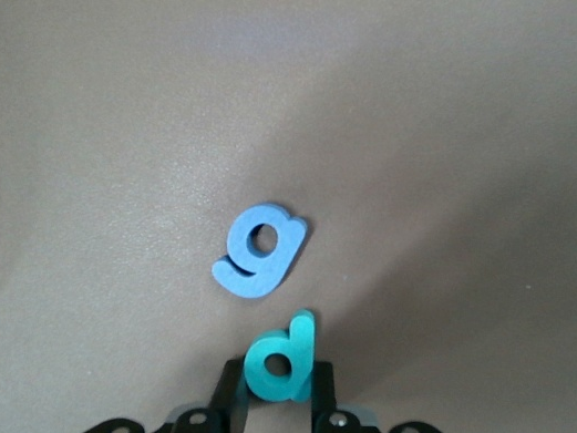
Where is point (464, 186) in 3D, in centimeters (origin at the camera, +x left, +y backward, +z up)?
(-6.2, -14.7, 1.0)

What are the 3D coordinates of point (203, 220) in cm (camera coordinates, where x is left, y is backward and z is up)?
(3.1, -15.7, -0.2)

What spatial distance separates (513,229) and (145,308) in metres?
0.136

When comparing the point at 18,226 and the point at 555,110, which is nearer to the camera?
the point at 555,110

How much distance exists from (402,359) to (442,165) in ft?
0.234

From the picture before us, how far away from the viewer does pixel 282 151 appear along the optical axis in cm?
15.3

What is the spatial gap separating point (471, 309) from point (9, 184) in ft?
0.576

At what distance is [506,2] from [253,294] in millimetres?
131

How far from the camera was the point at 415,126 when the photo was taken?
0.484 ft

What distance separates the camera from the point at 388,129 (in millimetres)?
149

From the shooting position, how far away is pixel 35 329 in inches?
6.52

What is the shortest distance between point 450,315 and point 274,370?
0.067 m

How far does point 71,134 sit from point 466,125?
14.1 cm

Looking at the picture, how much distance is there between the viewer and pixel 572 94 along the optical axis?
14.2 centimetres

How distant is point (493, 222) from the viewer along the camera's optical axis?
147 mm

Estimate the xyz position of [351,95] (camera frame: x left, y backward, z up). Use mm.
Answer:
(-22, -149, 42)

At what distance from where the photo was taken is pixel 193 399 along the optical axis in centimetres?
16.1

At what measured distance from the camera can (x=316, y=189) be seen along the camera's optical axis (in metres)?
0.152

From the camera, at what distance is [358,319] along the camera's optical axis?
0.504 ft
